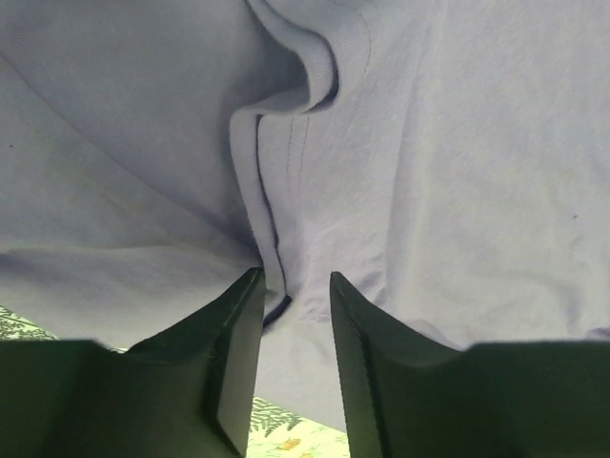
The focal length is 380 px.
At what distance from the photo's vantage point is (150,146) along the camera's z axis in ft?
0.437

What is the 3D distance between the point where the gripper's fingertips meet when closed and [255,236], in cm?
2.8

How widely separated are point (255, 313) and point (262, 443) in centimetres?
22.6

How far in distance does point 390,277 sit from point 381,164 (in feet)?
0.257

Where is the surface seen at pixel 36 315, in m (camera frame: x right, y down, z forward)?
(-0.113, 0.036, 0.160)

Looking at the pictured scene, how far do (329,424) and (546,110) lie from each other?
274 millimetres

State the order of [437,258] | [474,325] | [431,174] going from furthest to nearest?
1. [474,325]
2. [437,258]
3. [431,174]

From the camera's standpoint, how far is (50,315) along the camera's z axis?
0.162m

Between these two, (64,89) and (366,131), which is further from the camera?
(366,131)

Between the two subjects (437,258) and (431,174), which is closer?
(431,174)

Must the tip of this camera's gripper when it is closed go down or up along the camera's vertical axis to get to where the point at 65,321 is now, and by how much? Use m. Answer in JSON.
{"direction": "down", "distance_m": 0.022}

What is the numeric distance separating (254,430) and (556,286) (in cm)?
26.2

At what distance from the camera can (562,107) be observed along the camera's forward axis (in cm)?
18.5

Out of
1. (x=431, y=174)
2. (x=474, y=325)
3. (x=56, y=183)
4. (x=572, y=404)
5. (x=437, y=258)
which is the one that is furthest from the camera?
(x=474, y=325)

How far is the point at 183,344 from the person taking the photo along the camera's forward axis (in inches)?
2.95

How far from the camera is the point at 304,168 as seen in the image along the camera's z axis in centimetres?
15.7

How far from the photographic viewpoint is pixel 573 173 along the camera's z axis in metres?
0.218

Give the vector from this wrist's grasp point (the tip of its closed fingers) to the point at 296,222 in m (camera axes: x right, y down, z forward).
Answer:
(0.001, -0.022, 0.018)

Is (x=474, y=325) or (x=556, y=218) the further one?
(x=474, y=325)

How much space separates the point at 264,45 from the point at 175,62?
1.17 inches

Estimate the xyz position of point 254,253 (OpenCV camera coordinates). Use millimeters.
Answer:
(-20, 10, 176)

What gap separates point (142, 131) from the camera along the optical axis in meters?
0.129

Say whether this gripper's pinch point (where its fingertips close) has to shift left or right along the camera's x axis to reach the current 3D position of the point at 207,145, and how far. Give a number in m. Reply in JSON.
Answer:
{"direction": "left", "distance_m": 0.032}

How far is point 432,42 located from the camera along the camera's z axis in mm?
144

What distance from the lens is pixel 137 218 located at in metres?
0.148

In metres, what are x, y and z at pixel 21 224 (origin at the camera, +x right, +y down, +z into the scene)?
(-0.101, -0.003, 0.136)

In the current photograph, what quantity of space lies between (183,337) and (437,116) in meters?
0.142
